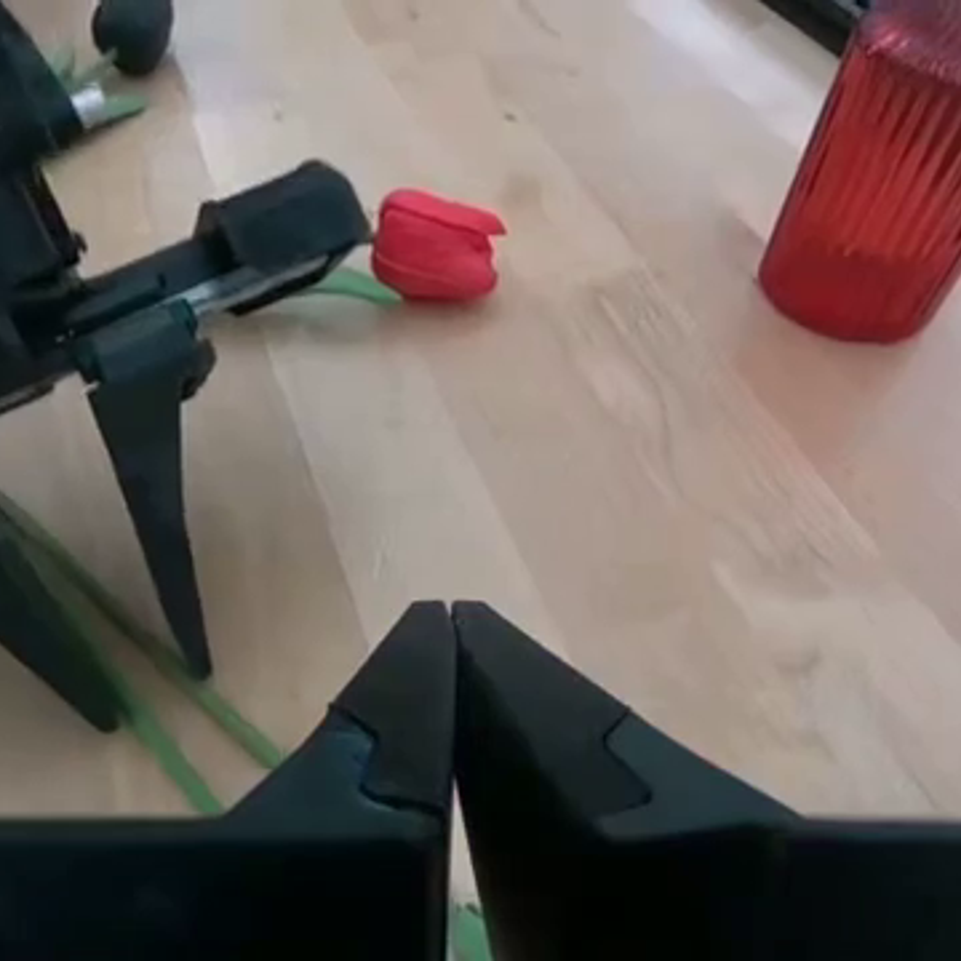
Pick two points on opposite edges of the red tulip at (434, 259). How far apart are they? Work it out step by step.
Real span ≈ 3.3 cm
Opposite edges: (427, 298), (446, 201)
Span in the image = √((446 - 427)² + (298 - 201)²) = 99 px
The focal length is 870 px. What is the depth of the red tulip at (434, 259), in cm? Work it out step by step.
Depth = focal length × real span / span in the image = 870 × 3.3 / 99 = 29.0 cm
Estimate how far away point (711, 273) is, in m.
0.308
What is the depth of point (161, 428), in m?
0.193
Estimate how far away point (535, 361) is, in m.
0.282
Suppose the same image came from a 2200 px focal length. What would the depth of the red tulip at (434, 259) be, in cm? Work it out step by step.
Depth = focal length × real span / span in the image = 2200 × 3.3 / 99 = 73.3 cm
